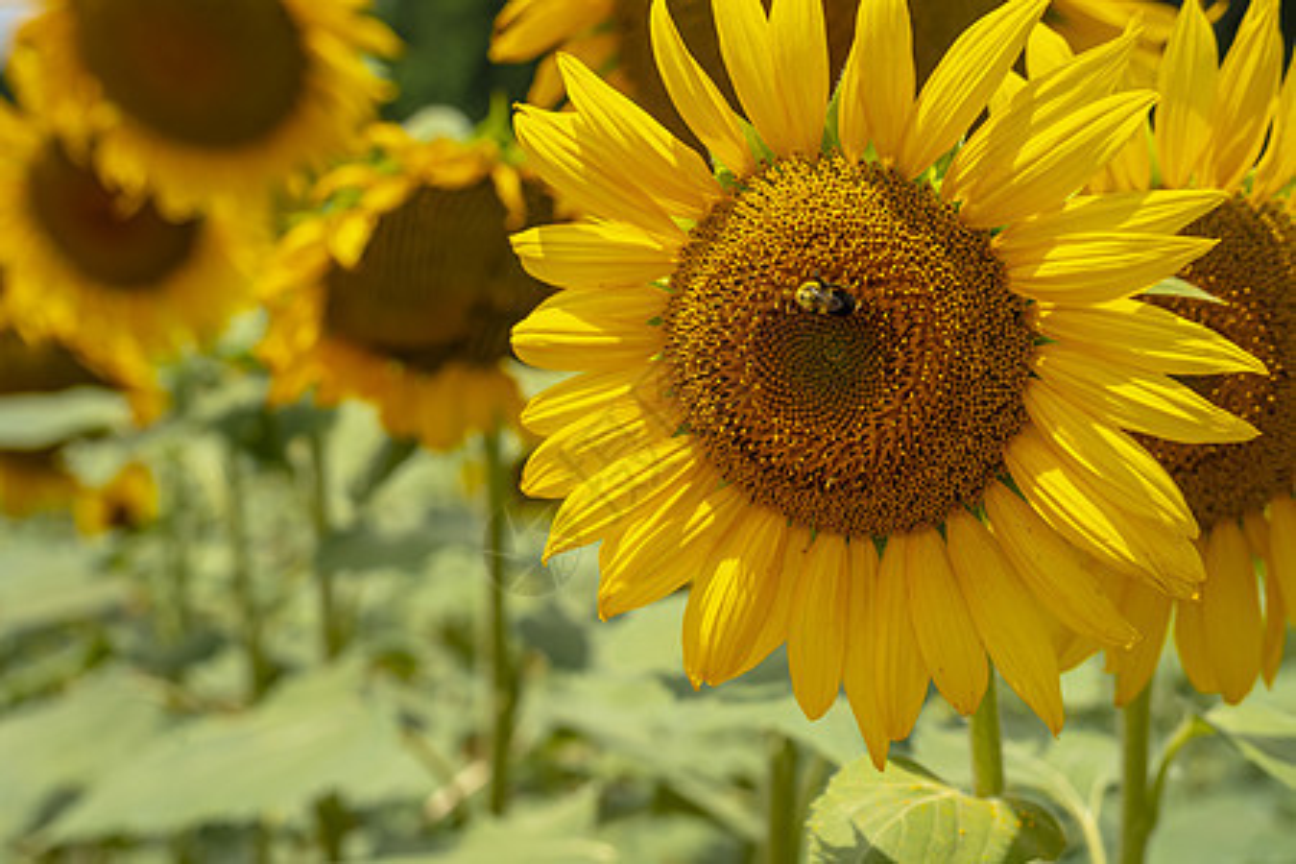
- depth of the sunflower stem seen at (499, 626): 93 centimetres
- the green leaf seen at (257, 764)/the sunflower center disc seen at (859, 367) closer to camera: the sunflower center disc
- length of the yellow petal seen at (1139, 398): 6 centimetres
- the sunflower center disc seen at (859, 367) est. width: 10 centimetres
